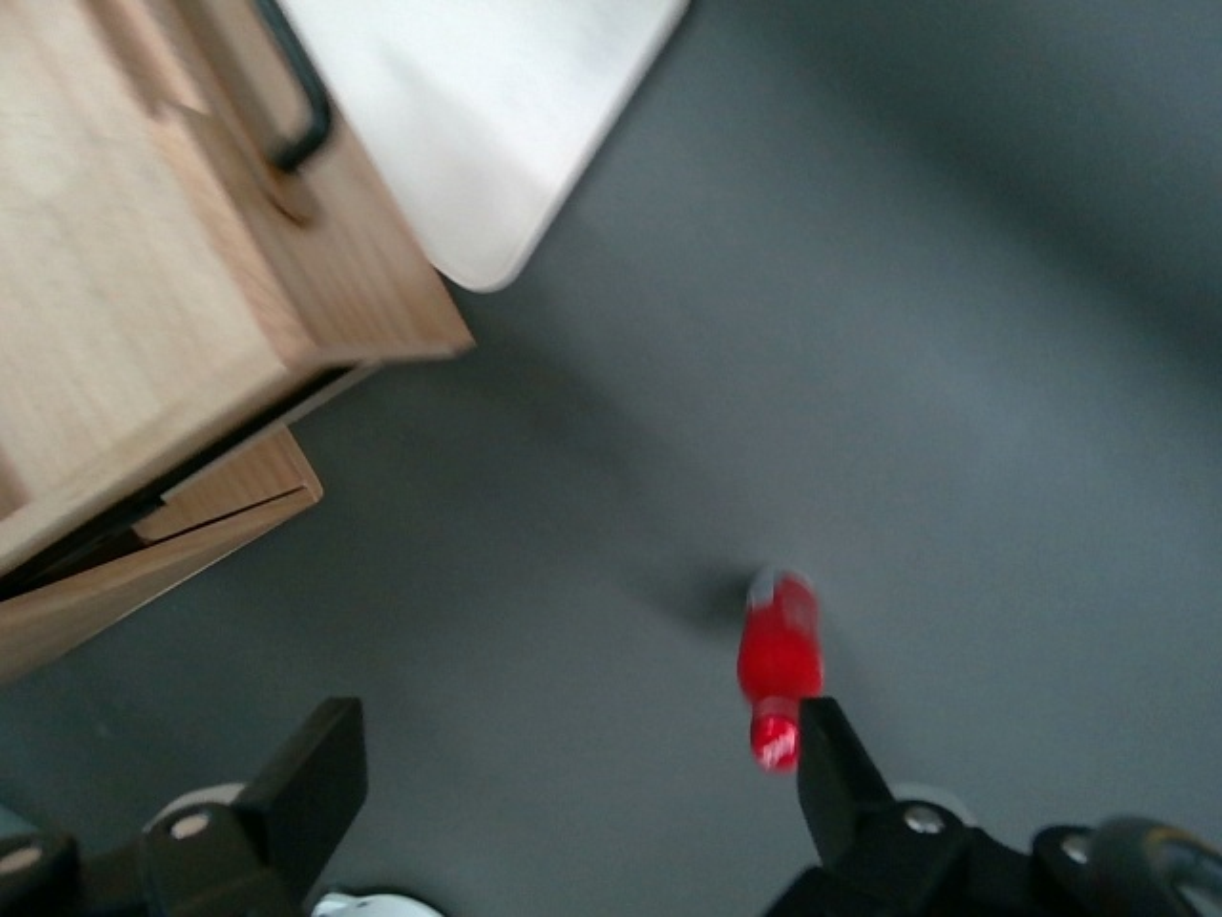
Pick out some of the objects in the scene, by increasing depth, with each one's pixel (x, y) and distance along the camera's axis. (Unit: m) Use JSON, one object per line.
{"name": "red bottle", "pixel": [779, 663], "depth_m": 0.425}
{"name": "white board", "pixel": [480, 119], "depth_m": 0.523}

